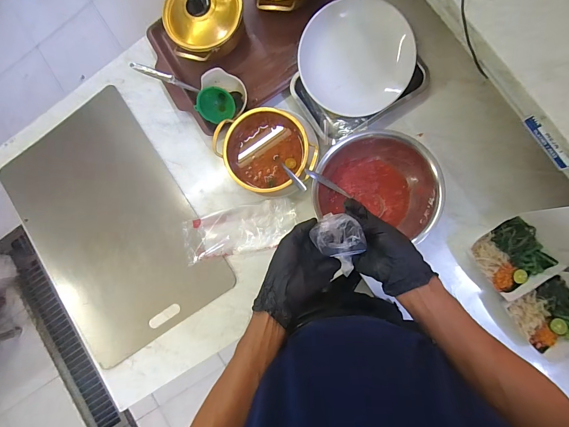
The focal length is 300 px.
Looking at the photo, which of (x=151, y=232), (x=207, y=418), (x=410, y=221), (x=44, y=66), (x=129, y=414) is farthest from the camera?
(x=44, y=66)

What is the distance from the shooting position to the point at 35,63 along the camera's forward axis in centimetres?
157.7

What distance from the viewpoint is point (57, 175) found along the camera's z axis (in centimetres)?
73.6

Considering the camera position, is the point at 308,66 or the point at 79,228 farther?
the point at 79,228

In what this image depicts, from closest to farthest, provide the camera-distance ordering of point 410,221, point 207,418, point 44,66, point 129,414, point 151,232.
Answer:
point 207,418 < point 410,221 < point 151,232 < point 129,414 < point 44,66

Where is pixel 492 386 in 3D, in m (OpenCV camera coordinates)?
(0.228, 0.191, 0.341)

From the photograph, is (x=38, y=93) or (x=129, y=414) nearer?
(x=129, y=414)

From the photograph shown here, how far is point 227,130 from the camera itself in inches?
25.01

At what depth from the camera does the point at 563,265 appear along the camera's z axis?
1.897 feet

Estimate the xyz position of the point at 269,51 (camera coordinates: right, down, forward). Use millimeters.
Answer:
(-37, -379, 713)

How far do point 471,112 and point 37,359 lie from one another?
2.074m

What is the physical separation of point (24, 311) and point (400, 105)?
1958mm

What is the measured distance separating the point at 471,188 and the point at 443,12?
334 mm

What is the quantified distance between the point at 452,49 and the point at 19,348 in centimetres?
214.9

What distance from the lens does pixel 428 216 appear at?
602mm

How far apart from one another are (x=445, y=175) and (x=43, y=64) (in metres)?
2.005

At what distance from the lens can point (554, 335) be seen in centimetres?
58.7

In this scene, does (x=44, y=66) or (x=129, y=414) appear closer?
(x=129, y=414)

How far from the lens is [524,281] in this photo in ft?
1.981

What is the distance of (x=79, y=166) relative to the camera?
742 millimetres

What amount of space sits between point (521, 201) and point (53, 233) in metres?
1.056

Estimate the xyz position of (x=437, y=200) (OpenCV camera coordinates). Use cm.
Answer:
(28.1, -2.4, 57.4)

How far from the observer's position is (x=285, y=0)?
0.649 m
